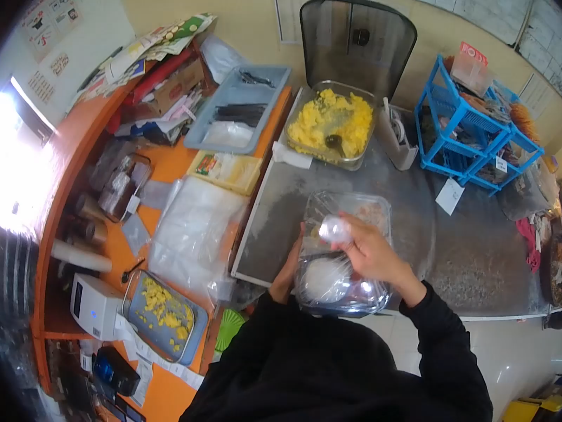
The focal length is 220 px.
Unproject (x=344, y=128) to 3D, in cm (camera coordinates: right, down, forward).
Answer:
(22.3, -29.3, 70.4)

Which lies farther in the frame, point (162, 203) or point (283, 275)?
point (162, 203)

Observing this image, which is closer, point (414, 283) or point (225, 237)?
point (414, 283)

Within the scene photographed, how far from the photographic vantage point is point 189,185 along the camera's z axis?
66.5 cm

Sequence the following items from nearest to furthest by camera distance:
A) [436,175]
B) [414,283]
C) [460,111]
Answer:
[414,283], [460,111], [436,175]

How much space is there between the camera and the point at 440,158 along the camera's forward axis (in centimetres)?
62.3

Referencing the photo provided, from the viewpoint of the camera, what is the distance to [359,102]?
28.64 inches

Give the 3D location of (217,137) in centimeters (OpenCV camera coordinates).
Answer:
(-22.0, -25.1, 69.7)

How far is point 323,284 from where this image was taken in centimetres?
35.7

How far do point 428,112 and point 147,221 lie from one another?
45.76 inches

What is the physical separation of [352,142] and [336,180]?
0.144 metres

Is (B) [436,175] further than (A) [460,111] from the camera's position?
Yes

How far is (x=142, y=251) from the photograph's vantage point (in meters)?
0.660

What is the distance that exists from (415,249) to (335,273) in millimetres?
354

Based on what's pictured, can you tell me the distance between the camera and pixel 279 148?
703 mm

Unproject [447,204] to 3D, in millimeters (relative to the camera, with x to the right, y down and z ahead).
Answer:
(558, -20, 575)

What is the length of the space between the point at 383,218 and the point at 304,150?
1.251 ft

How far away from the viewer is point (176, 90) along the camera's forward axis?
2.168 feet

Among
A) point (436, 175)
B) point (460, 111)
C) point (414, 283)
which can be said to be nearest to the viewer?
point (414, 283)

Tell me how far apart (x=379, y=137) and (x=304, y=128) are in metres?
0.269

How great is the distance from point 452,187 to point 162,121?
108.5cm

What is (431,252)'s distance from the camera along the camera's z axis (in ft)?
1.750

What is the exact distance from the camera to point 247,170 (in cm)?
66.6
